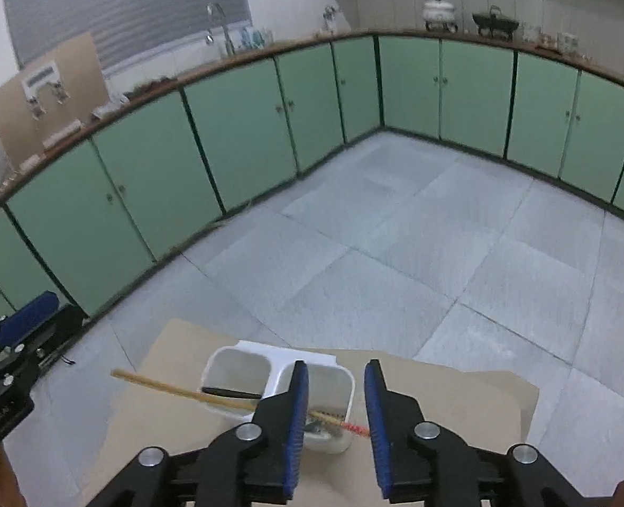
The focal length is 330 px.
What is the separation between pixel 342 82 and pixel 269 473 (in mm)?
2093

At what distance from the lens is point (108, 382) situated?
105.5 cm

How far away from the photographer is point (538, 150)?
149.4 centimetres

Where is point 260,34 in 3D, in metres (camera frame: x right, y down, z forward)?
(-0.363, -1.455, 1.777)

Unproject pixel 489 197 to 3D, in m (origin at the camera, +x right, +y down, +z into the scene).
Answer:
(0.921, -0.317, 1.513)

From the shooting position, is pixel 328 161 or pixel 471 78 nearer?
pixel 471 78

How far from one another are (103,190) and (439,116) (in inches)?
76.91

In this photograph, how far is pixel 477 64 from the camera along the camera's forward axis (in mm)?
1475

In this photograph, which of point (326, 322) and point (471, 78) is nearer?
point (326, 322)

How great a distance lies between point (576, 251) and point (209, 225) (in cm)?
180.9

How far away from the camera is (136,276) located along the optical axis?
4.625ft

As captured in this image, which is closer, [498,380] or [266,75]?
[498,380]

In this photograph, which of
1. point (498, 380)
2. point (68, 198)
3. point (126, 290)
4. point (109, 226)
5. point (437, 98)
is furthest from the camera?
point (437, 98)

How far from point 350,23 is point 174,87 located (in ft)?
6.04

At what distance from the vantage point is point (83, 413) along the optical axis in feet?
3.13

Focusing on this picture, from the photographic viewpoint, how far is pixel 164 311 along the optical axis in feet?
4.23

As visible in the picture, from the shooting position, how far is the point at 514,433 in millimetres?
300

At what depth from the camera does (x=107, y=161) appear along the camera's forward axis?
110.9 cm

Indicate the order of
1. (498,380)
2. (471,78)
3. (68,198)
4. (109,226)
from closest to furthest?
1. (498,380)
2. (68,198)
3. (109,226)
4. (471,78)

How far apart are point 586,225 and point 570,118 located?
0.59m

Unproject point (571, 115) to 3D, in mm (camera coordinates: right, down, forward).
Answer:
(1358, -795, 1211)

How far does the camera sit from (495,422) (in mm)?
317

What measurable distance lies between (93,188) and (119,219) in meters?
0.20
